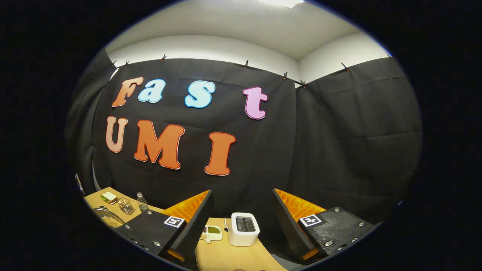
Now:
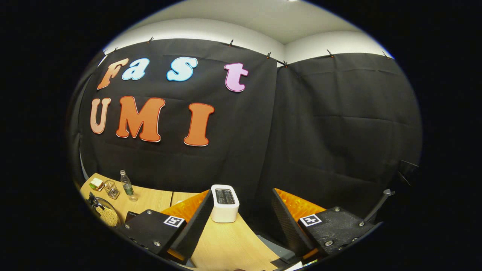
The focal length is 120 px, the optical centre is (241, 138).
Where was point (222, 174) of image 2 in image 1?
[243, 202]
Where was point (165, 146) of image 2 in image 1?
[185, 174]
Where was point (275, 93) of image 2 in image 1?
[295, 116]
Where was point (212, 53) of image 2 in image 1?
[229, 76]
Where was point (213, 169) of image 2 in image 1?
[234, 197]
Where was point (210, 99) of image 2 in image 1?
[231, 127]
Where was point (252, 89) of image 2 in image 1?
[272, 115]
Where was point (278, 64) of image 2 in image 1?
[295, 85]
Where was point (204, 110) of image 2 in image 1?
[225, 139]
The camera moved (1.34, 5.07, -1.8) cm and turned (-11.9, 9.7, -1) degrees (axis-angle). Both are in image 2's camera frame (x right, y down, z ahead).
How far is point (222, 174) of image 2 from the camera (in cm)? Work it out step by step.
Same point in image 1: (243, 202)
Lens distortion: too large to triangulate
Depth ≈ 78.2 cm
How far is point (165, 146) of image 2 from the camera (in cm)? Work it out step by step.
Same point in image 1: (185, 174)
Lens distortion: too large to triangulate
Depth ≈ 61.7 cm
